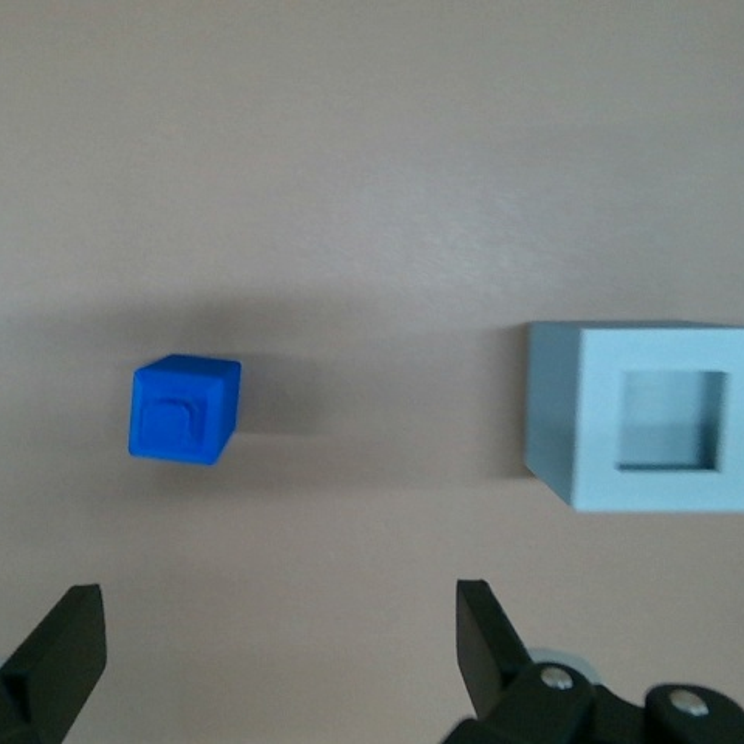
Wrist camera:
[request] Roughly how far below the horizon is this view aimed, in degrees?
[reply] Approx. 82 deg
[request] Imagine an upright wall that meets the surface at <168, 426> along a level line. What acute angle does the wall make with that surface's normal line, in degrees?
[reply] Approx. 2 deg
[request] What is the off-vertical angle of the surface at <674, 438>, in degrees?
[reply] Approx. 88 deg
